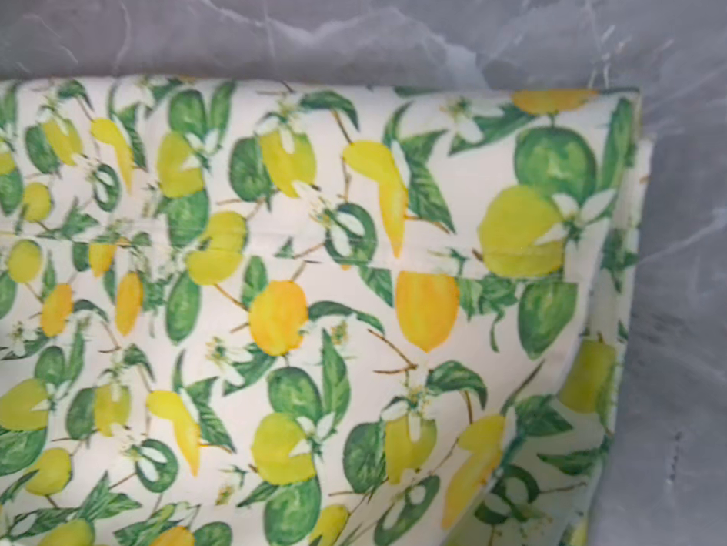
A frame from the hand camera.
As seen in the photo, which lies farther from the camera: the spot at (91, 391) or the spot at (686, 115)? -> The spot at (91, 391).
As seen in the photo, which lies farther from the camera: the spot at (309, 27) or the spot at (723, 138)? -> The spot at (309, 27).
